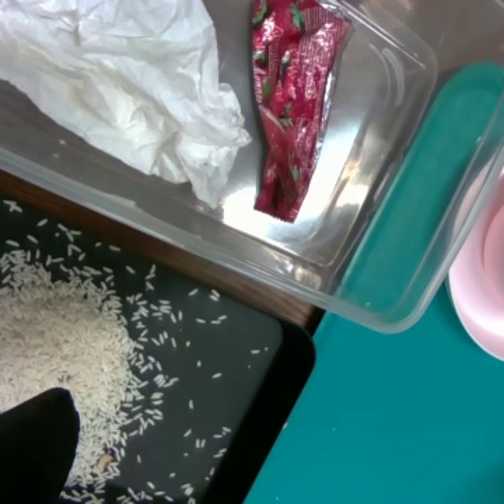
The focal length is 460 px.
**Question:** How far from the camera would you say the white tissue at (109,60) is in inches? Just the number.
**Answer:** 9.2

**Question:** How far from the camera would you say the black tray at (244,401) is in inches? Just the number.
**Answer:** 12.7

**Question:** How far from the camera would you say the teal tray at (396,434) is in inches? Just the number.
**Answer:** 14.4

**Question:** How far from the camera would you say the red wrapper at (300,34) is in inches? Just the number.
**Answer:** 10.1

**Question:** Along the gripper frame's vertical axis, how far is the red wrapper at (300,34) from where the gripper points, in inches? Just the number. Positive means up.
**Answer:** 2.8

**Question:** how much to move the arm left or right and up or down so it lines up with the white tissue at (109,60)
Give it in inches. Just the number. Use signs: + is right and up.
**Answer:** -3.8, 2.3

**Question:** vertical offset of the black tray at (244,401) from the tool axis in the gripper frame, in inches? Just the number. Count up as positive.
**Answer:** -6.5

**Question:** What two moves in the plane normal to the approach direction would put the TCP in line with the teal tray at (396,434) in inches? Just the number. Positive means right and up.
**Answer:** 3.1, -8.7

